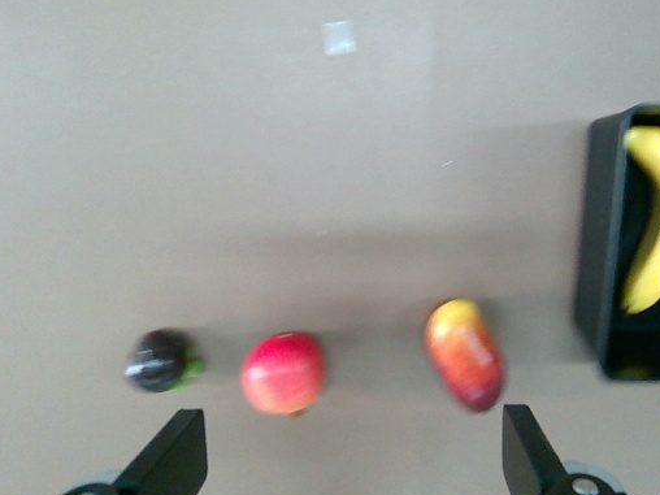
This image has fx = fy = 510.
Swinging the camera to the right, is the banana lost from view later or earlier than the middle of the current shot?
(A) later
(B) earlier
(A)
For someone facing the lens head-on, which arm, left or right, would have to reach across their body to touch the banana?
(A) right
(B) left
(A)
